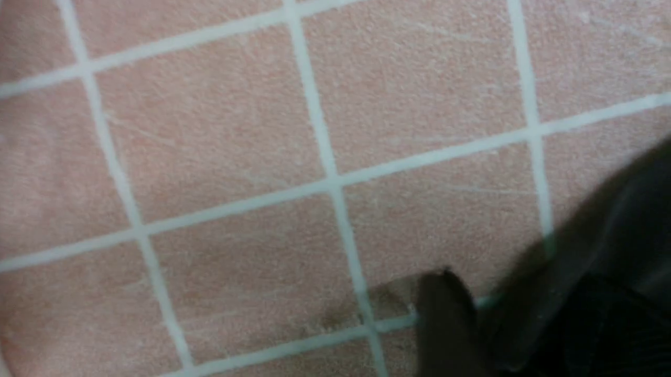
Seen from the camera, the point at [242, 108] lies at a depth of 100 mm.
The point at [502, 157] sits 104 mm from the camera.
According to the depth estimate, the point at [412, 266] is 109 mm from the camera.
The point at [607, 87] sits 101 mm from the camera.
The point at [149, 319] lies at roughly 111 mm from the camera.
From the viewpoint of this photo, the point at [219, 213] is 105 mm away.
